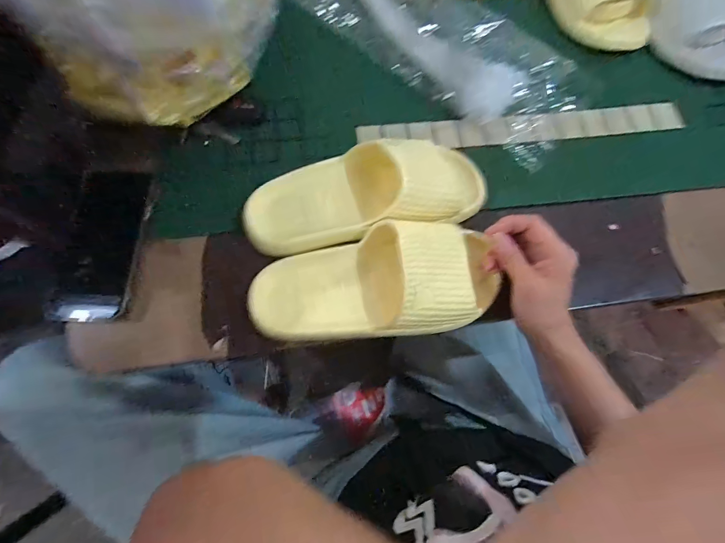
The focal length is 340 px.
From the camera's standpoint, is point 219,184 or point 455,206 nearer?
point 455,206

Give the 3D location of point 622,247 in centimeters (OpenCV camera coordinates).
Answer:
(28.9, -2.6, 38.0)

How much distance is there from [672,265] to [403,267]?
303 mm

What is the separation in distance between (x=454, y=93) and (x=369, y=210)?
0.19 m

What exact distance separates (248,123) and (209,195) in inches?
3.81

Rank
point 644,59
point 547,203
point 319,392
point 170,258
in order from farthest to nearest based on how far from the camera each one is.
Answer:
1. point 319,392
2. point 644,59
3. point 547,203
4. point 170,258

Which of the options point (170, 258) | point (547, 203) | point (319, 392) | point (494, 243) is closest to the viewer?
point (494, 243)

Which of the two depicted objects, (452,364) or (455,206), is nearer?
(455,206)

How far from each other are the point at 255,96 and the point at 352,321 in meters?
0.28

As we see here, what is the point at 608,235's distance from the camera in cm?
38.2

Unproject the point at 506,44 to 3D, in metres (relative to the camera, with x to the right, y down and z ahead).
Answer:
(0.177, -0.279, 0.420)

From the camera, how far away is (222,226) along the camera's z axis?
0.36m

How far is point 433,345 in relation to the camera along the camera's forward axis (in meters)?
0.45

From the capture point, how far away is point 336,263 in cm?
33.3

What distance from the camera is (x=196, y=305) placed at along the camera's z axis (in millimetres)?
340

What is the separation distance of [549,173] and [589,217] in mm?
67

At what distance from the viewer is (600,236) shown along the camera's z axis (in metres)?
0.39

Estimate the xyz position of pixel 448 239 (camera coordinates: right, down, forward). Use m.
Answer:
(0.080, -0.030, 0.319)

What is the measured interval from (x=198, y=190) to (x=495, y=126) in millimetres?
344

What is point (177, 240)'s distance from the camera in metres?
0.35

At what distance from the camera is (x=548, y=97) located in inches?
15.92

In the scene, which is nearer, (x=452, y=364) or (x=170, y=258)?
(x=170, y=258)

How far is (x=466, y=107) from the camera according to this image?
1.356ft
